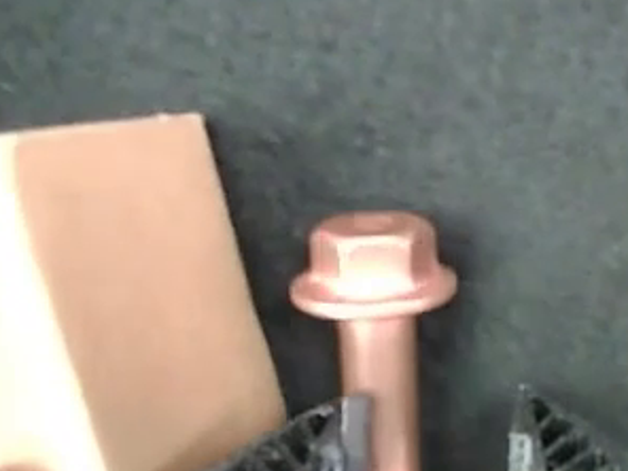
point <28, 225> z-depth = 0.112 m.
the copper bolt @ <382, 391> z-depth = 0.125 m.
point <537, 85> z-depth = 0.132 m.
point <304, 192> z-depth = 0.150 m.
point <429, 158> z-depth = 0.141 m.
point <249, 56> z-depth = 0.147 m.
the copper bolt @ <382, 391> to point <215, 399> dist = 0.027 m.
